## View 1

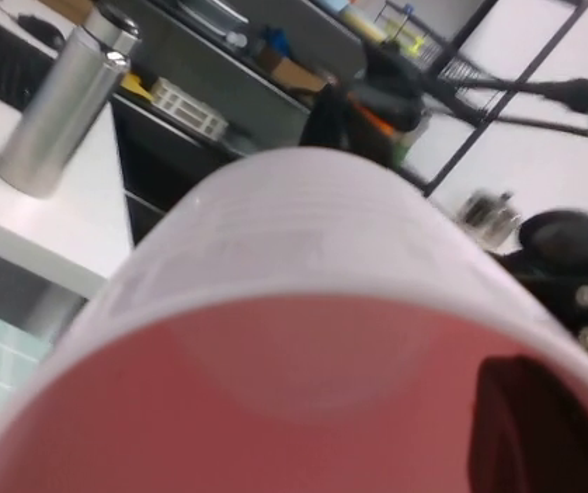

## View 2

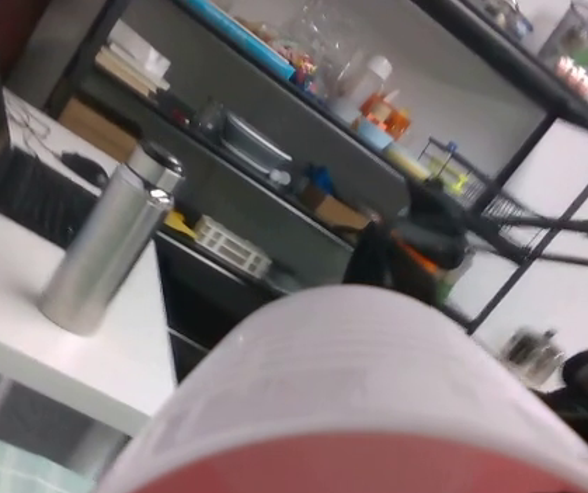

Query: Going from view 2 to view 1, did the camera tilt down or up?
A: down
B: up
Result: A: down
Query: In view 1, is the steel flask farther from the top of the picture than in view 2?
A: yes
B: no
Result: B: no
